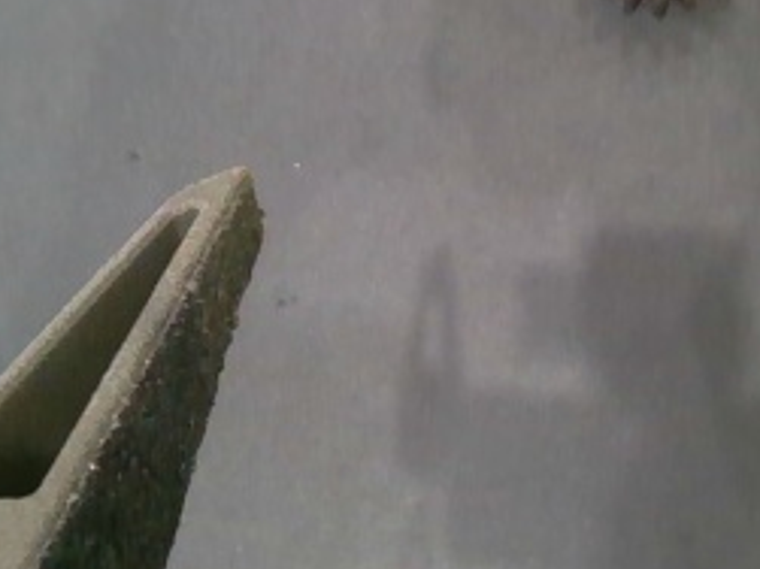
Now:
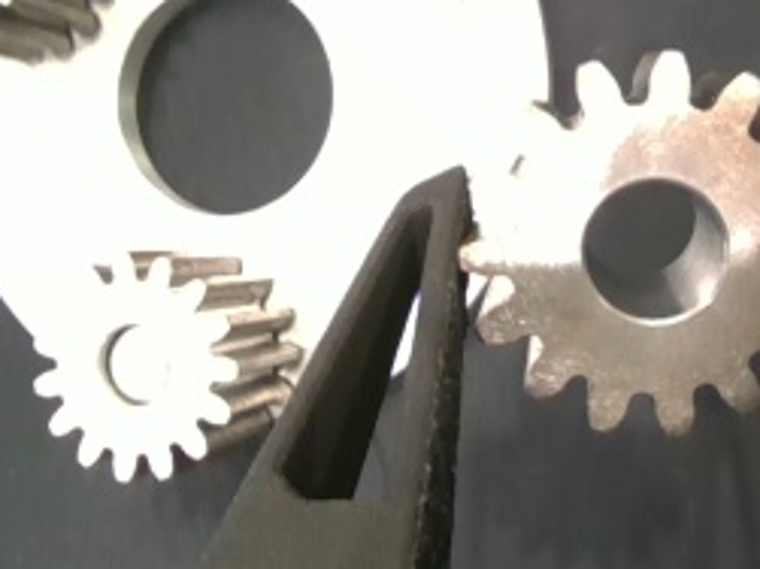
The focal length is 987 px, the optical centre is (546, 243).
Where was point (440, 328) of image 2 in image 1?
on the gripper
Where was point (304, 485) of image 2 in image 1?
on the gripper
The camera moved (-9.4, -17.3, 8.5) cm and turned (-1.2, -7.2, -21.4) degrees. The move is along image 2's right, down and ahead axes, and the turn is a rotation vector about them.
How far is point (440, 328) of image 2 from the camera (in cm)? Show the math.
In image 1: it moves with the camera, so can't triangulate
Depth by eye ≈ 9.3 cm
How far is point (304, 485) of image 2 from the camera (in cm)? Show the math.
In image 1: it moves with the camera, so can't triangulate
Depth by eye ≈ 8.2 cm
